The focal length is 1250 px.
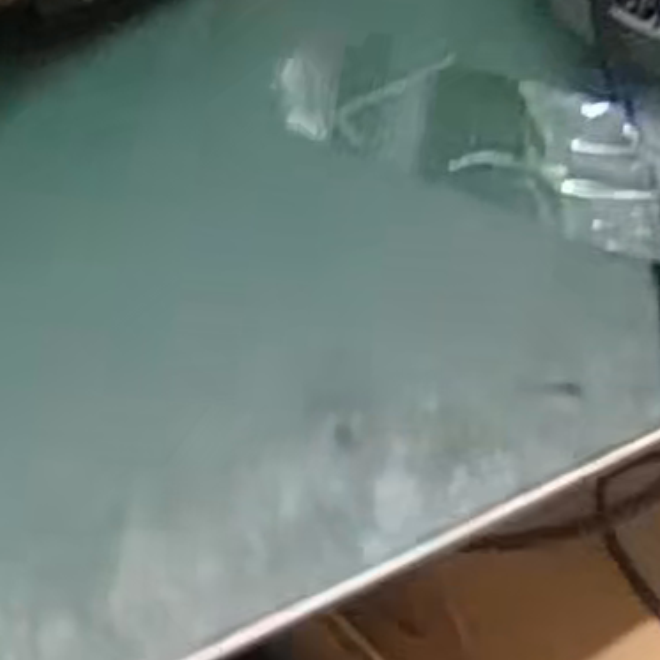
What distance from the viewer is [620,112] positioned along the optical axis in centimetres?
38.2

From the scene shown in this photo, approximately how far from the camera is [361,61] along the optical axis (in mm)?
394

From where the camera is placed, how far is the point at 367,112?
15.16 inches

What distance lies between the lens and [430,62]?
39.6 centimetres

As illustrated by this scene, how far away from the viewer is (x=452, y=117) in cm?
38.8

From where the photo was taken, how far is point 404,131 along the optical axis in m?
0.383

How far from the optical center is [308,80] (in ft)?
1.280

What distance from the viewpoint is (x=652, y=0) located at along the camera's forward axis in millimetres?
382
